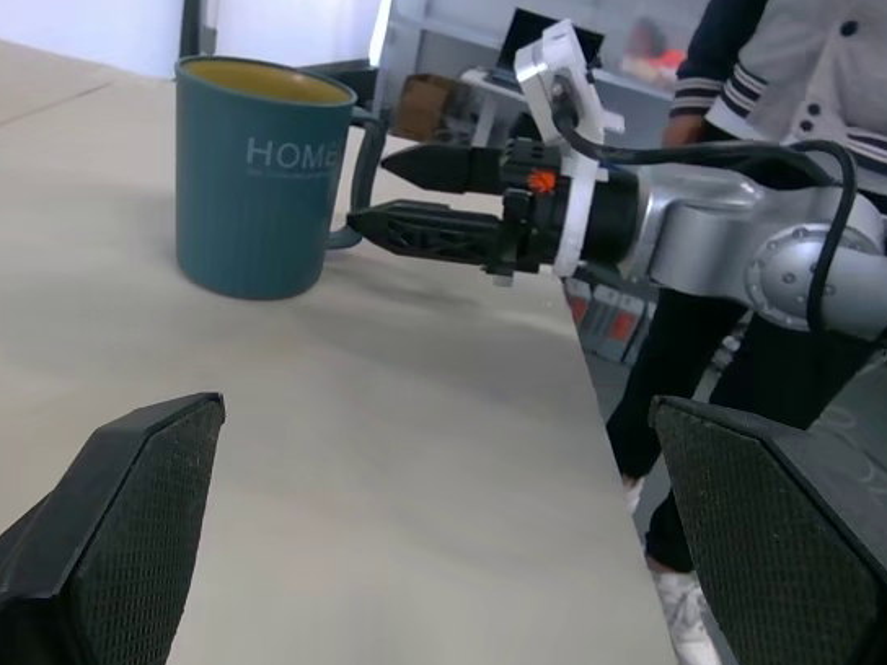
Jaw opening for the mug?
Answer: 0.071 metres.
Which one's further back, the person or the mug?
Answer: The person.
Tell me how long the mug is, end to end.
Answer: 0.120 metres.
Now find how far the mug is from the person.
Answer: 0.793 metres.
